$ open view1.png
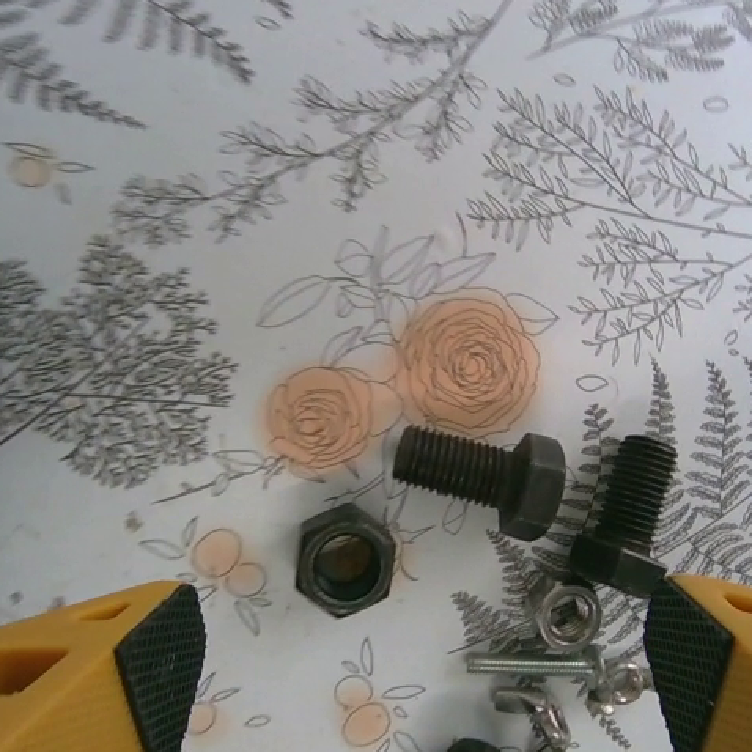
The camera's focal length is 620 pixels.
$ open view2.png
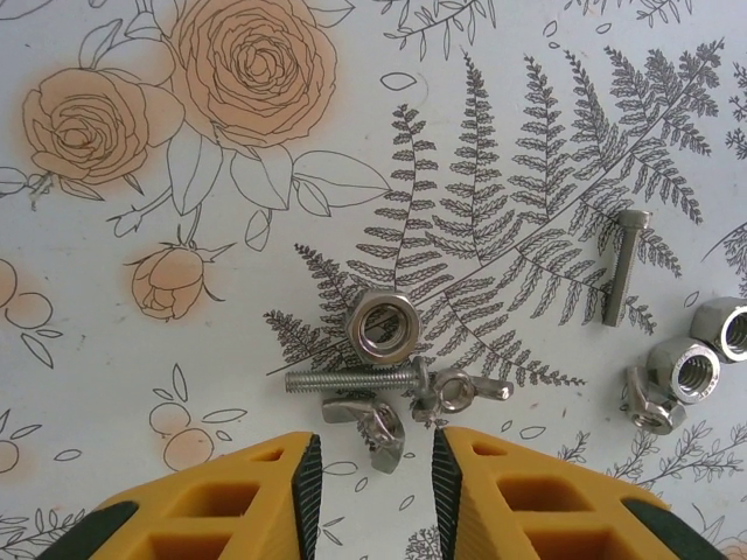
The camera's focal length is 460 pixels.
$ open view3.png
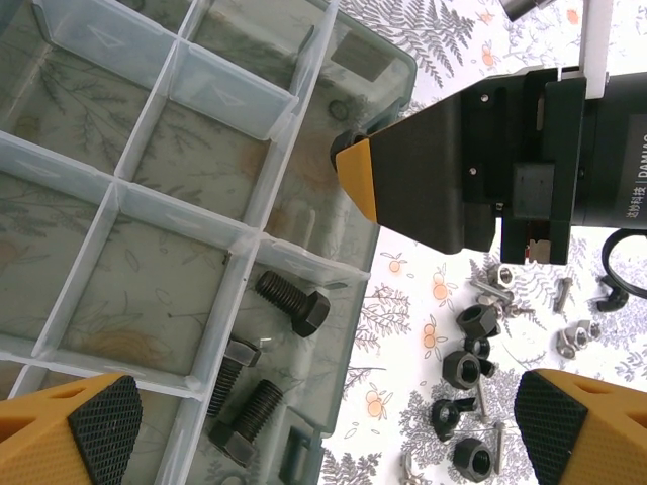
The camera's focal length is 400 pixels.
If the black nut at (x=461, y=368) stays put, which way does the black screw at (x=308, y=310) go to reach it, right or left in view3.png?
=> right
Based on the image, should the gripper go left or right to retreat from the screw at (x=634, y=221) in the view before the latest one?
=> left
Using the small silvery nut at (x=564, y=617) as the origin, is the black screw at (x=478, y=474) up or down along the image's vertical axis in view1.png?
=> up
